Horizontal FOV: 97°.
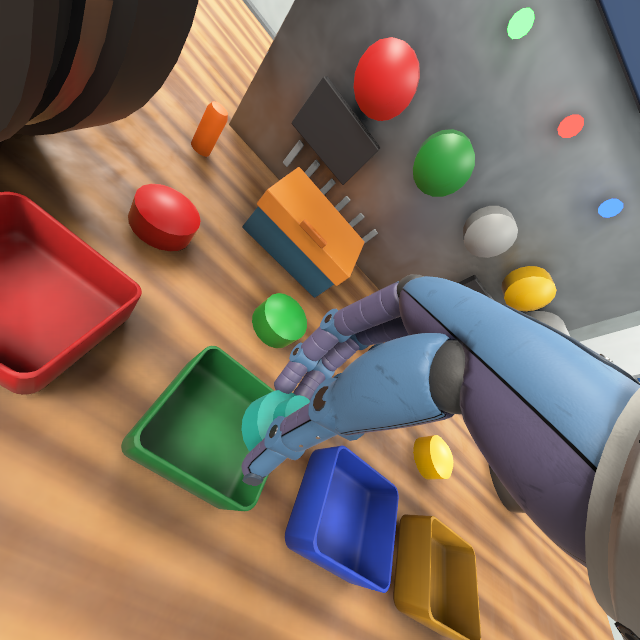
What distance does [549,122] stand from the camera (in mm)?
336

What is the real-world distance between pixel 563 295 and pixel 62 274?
647 millimetres

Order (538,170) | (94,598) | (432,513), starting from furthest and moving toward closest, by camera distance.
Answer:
(432,513), (538,170), (94,598)

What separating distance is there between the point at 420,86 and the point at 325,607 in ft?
1.874

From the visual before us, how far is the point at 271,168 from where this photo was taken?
0.472m

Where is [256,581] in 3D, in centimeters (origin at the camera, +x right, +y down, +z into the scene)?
(-5.1, 21.0, 22.6)

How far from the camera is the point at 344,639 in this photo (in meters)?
0.253

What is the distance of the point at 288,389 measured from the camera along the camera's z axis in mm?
180

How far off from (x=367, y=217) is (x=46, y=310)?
424 mm

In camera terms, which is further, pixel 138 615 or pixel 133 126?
pixel 133 126

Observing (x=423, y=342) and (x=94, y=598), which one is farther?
(x=94, y=598)

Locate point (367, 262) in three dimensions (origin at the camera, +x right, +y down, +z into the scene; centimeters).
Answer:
(9.0, -10.9, 53.2)

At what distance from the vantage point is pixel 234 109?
47.7cm

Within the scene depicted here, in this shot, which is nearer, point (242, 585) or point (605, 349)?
point (242, 585)

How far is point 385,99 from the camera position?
32.6 centimetres

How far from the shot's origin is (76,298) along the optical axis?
0.219 m

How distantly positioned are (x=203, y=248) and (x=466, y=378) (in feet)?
1.036

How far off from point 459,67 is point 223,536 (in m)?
0.536

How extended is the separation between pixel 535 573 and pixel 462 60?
83.8cm

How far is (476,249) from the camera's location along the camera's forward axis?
0.406m

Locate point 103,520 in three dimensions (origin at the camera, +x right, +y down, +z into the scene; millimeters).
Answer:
(-141, 131, 183)

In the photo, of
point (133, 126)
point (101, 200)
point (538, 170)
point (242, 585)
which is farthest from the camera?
point (538, 170)

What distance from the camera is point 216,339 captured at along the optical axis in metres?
0.287
